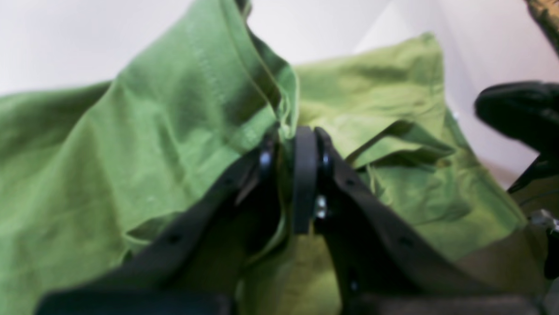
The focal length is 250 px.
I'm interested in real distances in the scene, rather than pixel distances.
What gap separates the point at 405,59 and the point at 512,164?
20.8 centimetres

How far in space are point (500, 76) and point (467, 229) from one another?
0.321 metres

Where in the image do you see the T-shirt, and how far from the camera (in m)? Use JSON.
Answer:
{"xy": [127, 152], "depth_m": 0.147}

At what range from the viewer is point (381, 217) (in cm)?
6.8

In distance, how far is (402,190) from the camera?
219 millimetres

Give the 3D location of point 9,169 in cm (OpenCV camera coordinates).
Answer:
(-13.9, 0.6, 13.3)

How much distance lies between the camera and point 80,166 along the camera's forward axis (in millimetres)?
138

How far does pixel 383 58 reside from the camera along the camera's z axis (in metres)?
0.264

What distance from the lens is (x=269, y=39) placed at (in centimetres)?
23.2

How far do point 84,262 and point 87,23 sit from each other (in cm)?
15.1

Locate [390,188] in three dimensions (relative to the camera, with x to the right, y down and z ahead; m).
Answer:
(0.097, 0.027, 0.215)

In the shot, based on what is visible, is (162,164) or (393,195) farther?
(393,195)

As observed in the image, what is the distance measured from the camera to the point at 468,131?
306 millimetres

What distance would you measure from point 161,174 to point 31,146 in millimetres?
70

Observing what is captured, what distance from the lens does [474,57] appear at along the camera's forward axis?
1.240 feet

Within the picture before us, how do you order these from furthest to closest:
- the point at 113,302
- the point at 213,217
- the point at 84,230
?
the point at 84,230, the point at 213,217, the point at 113,302

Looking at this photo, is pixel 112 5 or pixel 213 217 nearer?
pixel 213 217

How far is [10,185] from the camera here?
0.429ft
